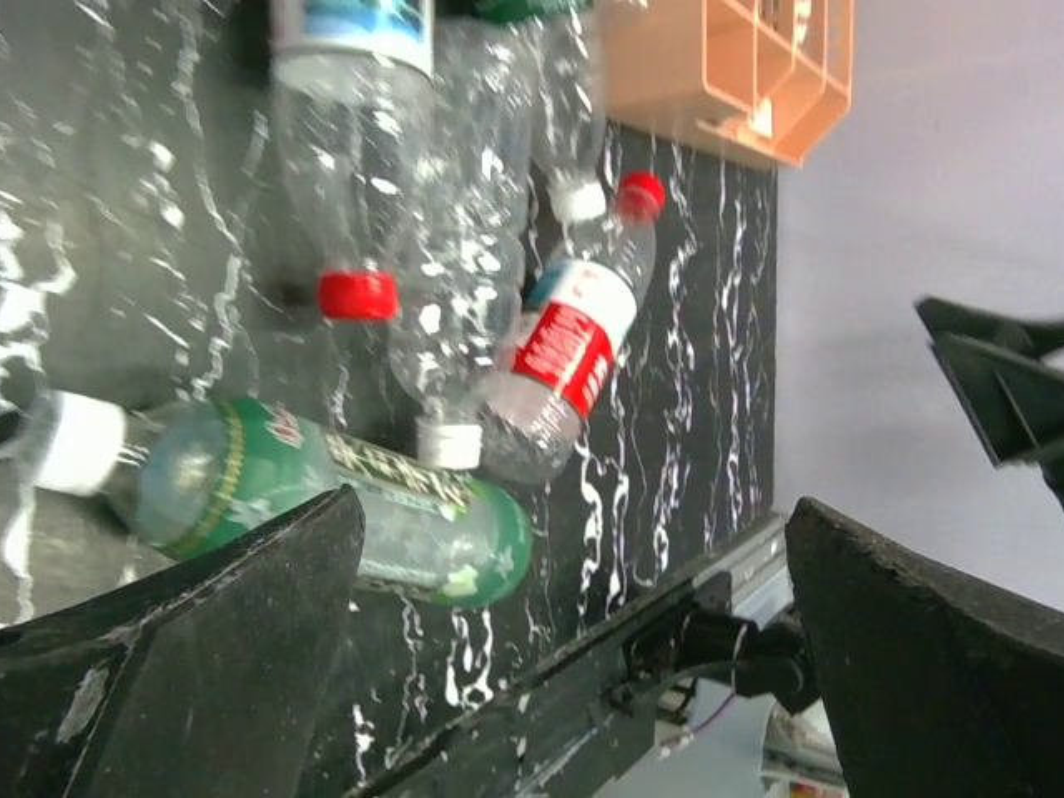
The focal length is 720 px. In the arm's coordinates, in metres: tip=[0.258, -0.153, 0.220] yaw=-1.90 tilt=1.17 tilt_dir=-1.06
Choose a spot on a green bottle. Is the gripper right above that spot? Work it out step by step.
Green bottle: pixel (273, 463)
Going straight down, the gripper lands at: (165, 431)
Error right in the picture ≈ 0.024 m
Error up in the picture ≈ -0.012 m
Picture right, in the arm's axes = (cos(yaw), sin(yaw)) = (cos(-1.90), sin(-1.90)) = (-0.323, -0.946)
Picture up, in the arm's axes = (-sin(yaw), cos(yaw)) = (0.946, -0.323)
Move = error right × picture right + error up × picture up = 0.024 × (-0.323, -0.946) + (-0.012) × (0.946, -0.323) = (-0.019, -0.019) m
Goal = tip + move = (0.258, -0.153) + (-0.019, -0.019) = (0.239, -0.172) m
Length of the move = √((-0.019)² + (-0.019)²) = 0.027 m
Lined up (within 0.02 m)? 0.027 ≥ 0.02, so no
